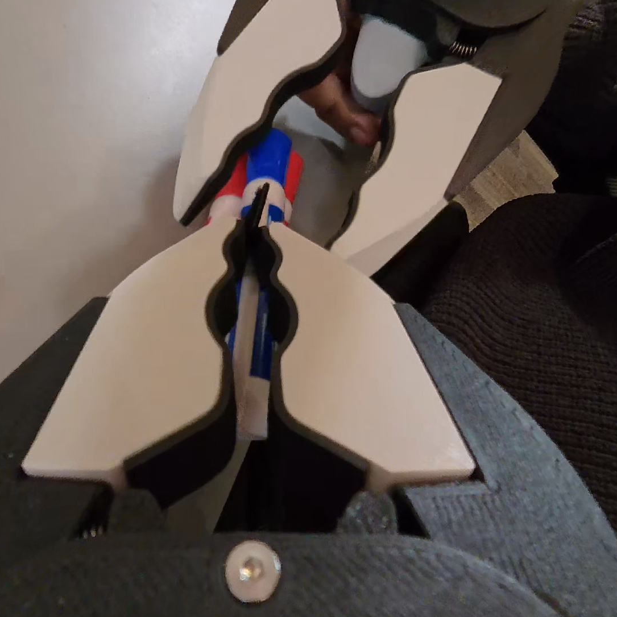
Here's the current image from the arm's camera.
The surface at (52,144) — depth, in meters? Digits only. 0.153
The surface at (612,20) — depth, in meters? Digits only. 0.288
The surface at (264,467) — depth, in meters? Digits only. 0.181
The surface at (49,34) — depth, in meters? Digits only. 0.161
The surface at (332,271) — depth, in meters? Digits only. 0.106
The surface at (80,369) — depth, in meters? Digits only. 0.077
